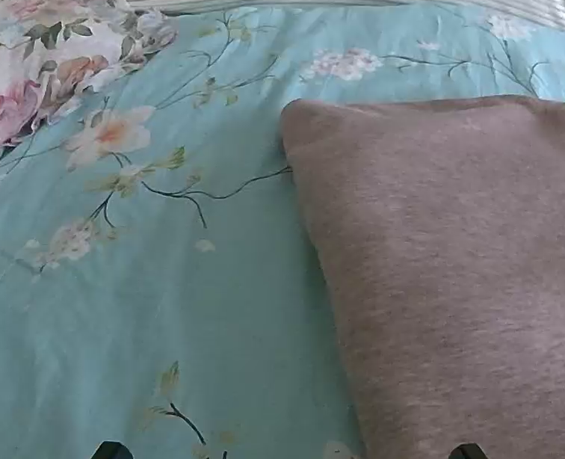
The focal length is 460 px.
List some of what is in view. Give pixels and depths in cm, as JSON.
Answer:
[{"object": "mauve knit garment", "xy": [515, 285], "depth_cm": 18.6}, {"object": "turquoise floral bedspread", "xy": [120, 344], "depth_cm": 22.8}]

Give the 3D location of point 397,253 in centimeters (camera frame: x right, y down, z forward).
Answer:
(5.0, 1.0, 19.9)

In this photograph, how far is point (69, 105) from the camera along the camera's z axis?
47.1 cm

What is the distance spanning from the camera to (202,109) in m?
0.42

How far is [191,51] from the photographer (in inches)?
20.27

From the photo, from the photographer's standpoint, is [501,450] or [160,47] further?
[160,47]

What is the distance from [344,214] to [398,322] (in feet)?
0.22

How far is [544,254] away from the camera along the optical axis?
0.20m

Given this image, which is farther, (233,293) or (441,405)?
(233,293)

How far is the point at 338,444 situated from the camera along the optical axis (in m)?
0.18

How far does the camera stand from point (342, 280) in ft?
0.67

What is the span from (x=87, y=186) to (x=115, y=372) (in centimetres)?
19.0

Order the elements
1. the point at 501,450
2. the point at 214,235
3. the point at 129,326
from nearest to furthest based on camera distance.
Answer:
the point at 501,450, the point at 129,326, the point at 214,235

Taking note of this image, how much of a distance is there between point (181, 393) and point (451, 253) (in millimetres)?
140

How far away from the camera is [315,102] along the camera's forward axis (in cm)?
34.4

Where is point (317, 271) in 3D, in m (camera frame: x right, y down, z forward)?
(0.020, 0.023, 0.257)

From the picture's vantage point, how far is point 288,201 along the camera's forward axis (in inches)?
12.18

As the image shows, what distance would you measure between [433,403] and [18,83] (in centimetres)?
49.8
